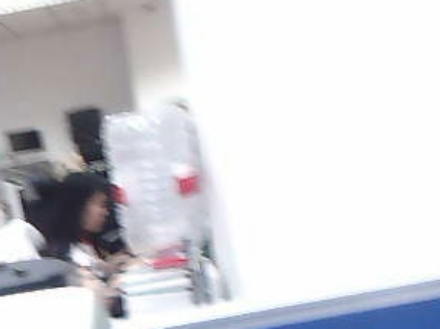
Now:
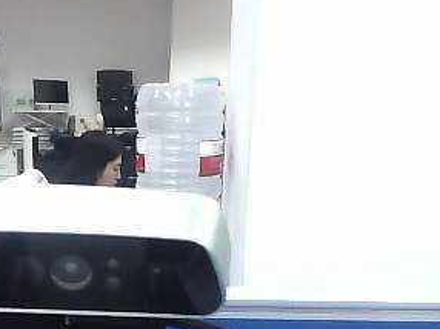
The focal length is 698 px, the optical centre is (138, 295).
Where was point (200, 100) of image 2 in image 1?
[166, 126]
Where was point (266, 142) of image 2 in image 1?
[237, 152]
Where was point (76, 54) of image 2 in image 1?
[41, 100]
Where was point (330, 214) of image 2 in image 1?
[312, 209]
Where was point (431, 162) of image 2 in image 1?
[400, 139]
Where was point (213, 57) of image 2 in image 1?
[174, 77]
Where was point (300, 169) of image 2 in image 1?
[275, 172]
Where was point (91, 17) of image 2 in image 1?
[49, 62]
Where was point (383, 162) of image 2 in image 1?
[353, 148]
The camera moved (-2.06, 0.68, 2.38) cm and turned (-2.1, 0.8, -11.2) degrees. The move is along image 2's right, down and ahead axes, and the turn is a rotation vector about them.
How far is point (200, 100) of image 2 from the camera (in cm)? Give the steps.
In image 1: (166, 126)
Lens distortion: small
Without the rotation = (166, 126) rotated by (2.1, -0.8, 11.2) degrees = (192, 107)
Disparity in x = 192 - 200 = -8 px, too small to triangulate
Estimated depth ~ 188.7 cm
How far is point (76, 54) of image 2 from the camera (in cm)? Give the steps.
In image 1: (41, 100)
Lens distortion: small
Without the rotation = (41, 100) rotated by (2.1, -0.8, 11.2) degrees = (73, 56)
Disparity in x = 73 - 76 = -3 px, too small to triangulate
Estimated depth ~ 532.2 cm
